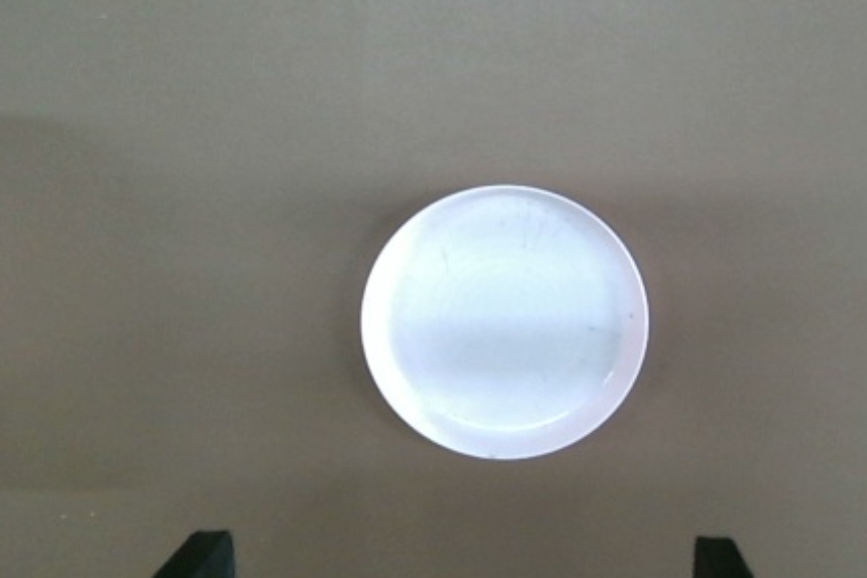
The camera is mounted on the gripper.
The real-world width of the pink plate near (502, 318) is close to 19 cm.
